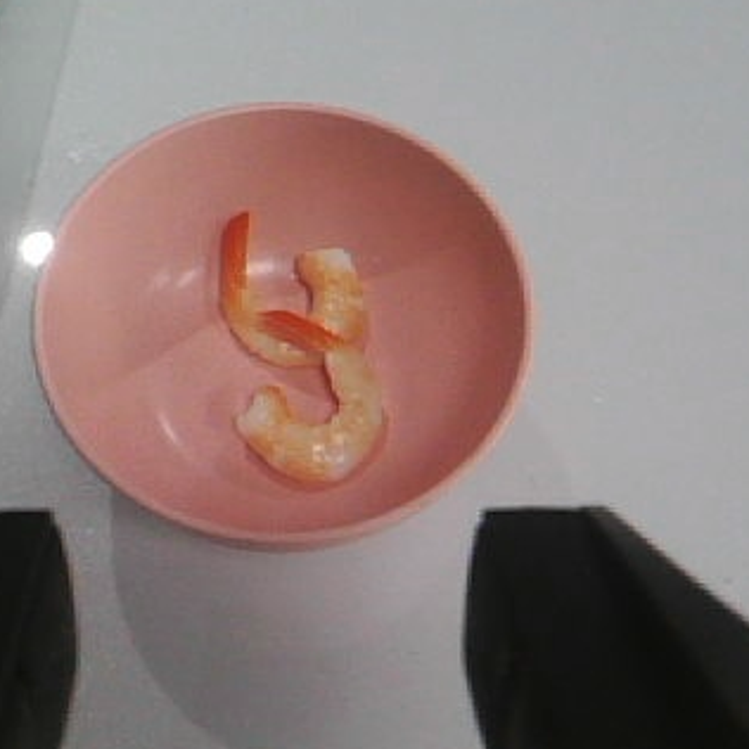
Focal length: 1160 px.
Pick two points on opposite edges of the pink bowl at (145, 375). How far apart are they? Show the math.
Physical size ≈ 13.3 cm
Opposite edges: (36, 324), (529, 324)
Apparent size = 529 − 36 = 493 px
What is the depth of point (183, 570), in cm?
34.0
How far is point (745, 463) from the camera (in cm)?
35.3
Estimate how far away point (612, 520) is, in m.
0.110
